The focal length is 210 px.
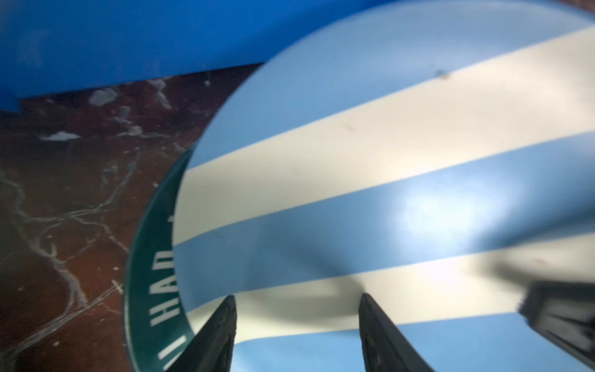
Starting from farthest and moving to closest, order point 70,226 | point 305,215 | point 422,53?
point 70,226 → point 305,215 → point 422,53

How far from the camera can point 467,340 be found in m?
0.09

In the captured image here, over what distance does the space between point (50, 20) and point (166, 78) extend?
0.157 ft

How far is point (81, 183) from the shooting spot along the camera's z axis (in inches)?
4.30

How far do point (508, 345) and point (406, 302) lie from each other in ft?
0.16

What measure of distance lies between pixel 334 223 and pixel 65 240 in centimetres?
14.1

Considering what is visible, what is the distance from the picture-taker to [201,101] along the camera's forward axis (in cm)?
11.7

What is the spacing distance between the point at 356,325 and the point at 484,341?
0.184ft

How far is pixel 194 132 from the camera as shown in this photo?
11.8 centimetres

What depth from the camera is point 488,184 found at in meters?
0.07

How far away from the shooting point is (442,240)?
0.08 meters

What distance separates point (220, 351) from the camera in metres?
0.07

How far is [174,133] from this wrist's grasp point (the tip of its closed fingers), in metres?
0.10

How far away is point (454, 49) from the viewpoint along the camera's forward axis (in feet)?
0.20

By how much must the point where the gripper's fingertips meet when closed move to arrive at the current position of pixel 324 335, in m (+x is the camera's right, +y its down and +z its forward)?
(0.013, 0.014, 0.002)

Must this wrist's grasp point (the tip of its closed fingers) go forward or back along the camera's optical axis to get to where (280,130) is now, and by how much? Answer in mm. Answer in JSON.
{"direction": "back", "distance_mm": 17}

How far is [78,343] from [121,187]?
8.7 centimetres

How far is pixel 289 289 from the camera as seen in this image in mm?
92

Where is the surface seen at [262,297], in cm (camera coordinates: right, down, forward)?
(-1.6, 4.8, 9.5)

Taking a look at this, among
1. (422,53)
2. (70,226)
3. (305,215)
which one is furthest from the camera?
(70,226)

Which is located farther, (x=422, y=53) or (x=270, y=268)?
(x=270, y=268)

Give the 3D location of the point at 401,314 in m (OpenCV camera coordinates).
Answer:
(0.046, 0.053, 0.092)

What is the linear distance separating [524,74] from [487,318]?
0.290 ft

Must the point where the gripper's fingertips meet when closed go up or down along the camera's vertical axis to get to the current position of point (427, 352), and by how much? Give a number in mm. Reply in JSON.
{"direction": "down", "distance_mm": 22}

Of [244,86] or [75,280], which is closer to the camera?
[244,86]

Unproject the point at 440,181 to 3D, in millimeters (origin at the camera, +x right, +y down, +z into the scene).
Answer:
(52, -1, 75)
